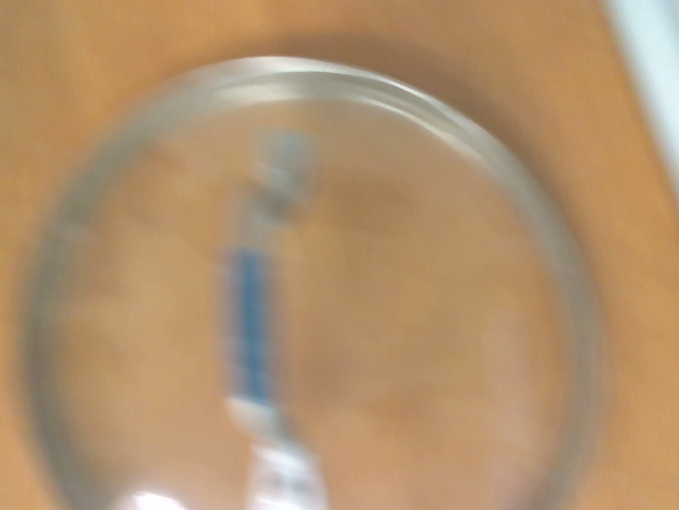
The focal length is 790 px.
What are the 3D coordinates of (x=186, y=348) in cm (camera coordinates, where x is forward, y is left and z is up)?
(25.4, 4.9, -3.0)

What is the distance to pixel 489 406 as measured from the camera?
0.244 m

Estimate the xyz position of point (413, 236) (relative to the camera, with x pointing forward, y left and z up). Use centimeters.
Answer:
(25.5, -2.4, 0.6)

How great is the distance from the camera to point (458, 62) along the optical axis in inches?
10.29

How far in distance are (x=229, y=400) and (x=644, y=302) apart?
0.434ft

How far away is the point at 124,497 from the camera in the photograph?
247 millimetres

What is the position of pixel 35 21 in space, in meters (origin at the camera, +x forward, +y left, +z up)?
(0.274, 0.104, 0.080)

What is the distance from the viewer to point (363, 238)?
0.256m

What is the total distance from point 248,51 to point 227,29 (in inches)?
0.43

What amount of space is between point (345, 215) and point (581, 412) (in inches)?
3.72

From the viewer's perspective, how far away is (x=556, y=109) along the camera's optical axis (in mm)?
257

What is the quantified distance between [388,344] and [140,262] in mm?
86

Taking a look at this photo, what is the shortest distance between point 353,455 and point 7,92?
0.168 m

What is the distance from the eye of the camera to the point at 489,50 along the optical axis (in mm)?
261

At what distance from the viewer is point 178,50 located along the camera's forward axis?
0.269 m

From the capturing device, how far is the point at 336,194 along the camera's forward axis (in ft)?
0.848

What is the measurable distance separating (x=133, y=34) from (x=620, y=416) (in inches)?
7.86

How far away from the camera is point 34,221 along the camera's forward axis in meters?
0.262
